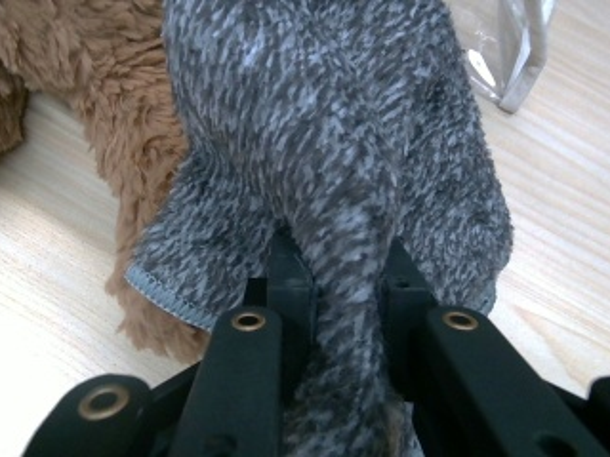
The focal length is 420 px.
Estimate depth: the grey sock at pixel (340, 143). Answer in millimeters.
80 millimeters
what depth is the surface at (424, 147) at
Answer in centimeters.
11.5 centimeters
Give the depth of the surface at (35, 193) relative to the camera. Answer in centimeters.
18.0 centimeters
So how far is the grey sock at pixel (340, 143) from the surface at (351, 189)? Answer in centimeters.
0.9 centimeters
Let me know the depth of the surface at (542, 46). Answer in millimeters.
210 millimeters
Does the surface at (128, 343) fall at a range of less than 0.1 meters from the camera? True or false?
false
